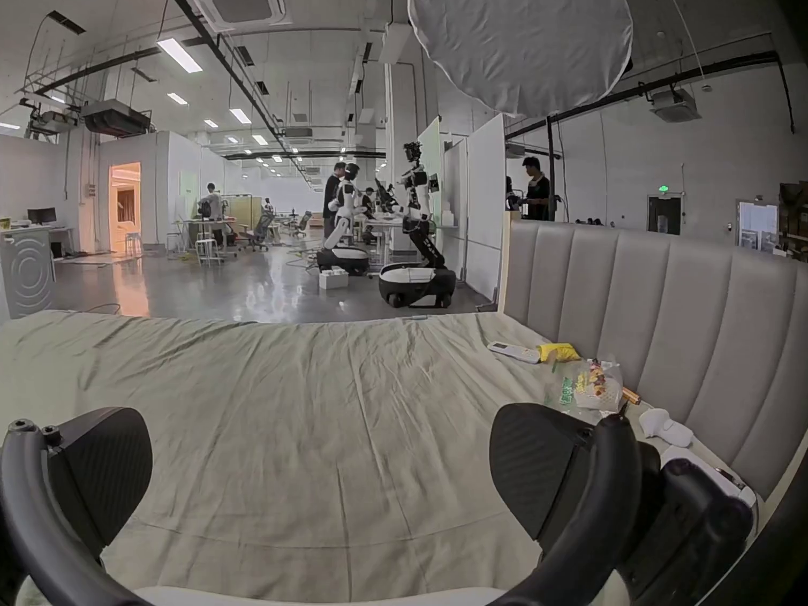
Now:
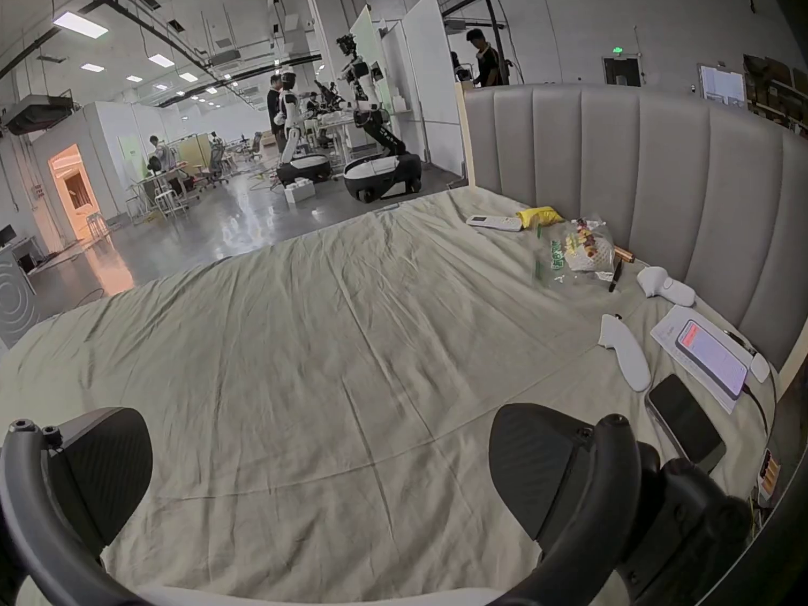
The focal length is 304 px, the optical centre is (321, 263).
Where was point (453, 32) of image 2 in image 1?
[512, 157]
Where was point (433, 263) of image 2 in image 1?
[448, 379]
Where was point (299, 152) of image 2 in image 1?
[342, 241]
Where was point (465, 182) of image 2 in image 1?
[494, 307]
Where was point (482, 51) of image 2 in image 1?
[535, 179]
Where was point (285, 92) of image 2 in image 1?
[345, 181]
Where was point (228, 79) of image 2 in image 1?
[295, 153]
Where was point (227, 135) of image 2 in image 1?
[279, 206]
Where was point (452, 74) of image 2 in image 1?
[503, 199]
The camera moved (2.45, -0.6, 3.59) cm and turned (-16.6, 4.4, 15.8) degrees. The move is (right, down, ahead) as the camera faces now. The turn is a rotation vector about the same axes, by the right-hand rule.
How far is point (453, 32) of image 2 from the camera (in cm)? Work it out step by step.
In image 1: (512, 157)
Lens distortion: too large to triangulate
Estimated depth ≈ 648.5 cm
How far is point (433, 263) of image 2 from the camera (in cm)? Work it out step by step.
In image 1: (448, 379)
Lens distortion: too large to triangulate
Estimated depth ≈ 63.4 cm
